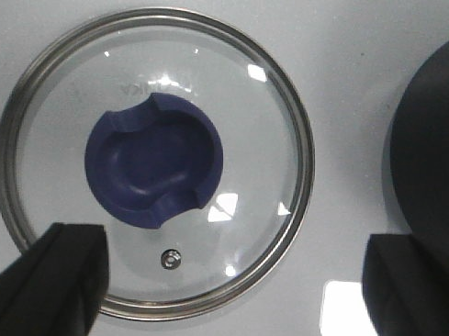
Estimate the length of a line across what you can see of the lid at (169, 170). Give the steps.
Actual size ~ 17.5 cm
Edges: (30, 66), (282, 254)
Apparent size = sqrt((282 - 30)**2 + (254 - 66)**2) = 314 px
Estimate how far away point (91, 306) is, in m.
0.096
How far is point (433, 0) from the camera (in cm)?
27.6
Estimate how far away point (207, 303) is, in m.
0.254
